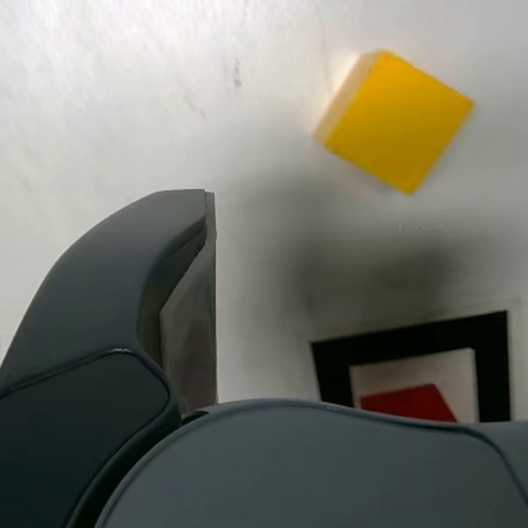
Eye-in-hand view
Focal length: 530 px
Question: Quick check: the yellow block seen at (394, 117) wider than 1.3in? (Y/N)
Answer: Y

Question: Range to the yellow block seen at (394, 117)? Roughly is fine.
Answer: 8in

